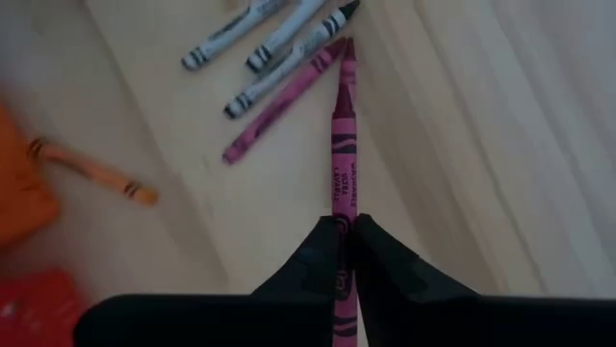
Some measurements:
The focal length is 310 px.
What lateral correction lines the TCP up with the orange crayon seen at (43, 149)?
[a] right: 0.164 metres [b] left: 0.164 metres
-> b
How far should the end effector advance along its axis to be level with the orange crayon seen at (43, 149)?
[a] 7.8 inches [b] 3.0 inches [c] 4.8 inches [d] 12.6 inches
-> b
